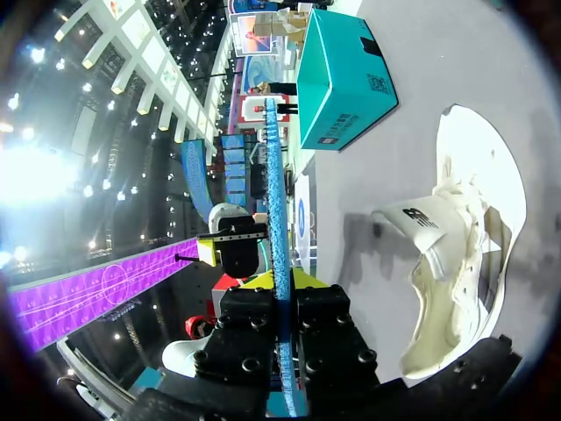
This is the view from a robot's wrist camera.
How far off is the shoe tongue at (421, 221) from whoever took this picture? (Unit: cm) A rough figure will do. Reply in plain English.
The shoe tongue at (421, 221) lies at roughly 9cm from the camera.
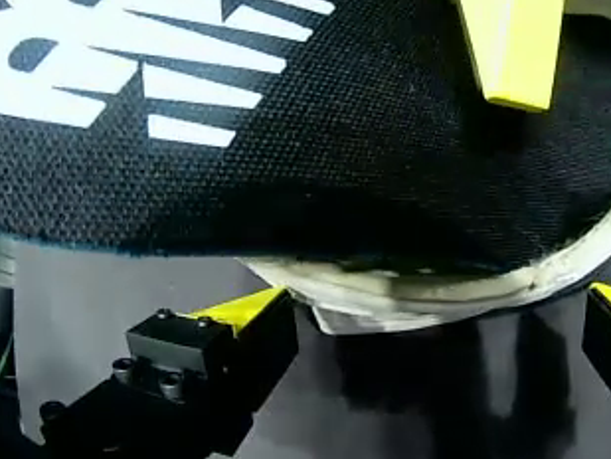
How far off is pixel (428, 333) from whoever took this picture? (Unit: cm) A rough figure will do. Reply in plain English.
Pixel (428, 333) lies at roughly 17cm from the camera.
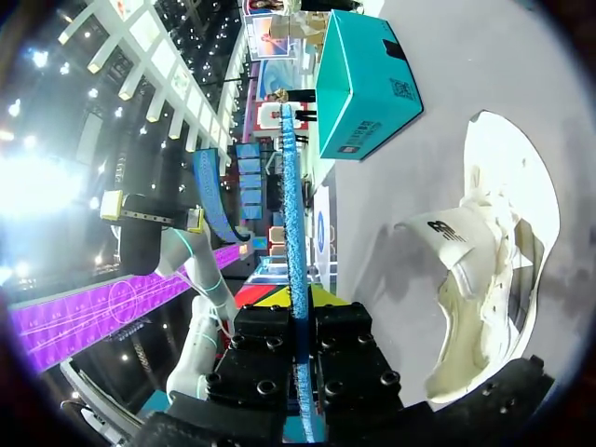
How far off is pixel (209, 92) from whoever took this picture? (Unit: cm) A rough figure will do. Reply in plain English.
Pixel (209, 92) lies at roughly 657cm from the camera.
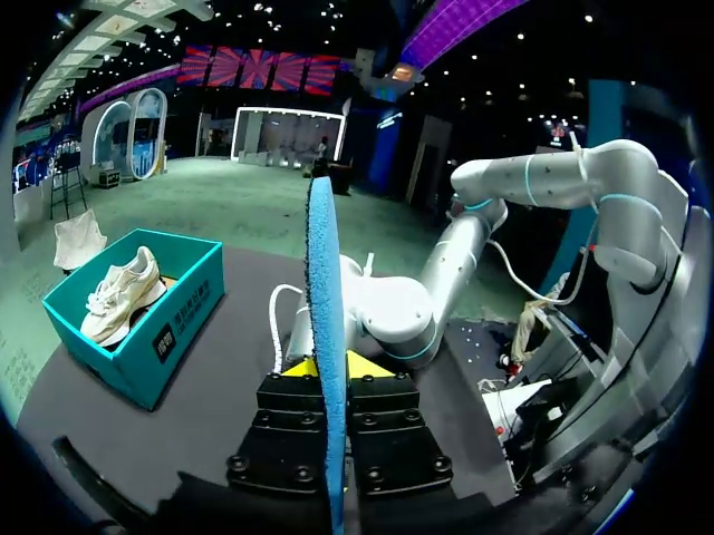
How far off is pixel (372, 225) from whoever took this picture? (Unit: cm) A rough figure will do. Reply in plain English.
Pixel (372, 225) lies at roughly 397cm from the camera.
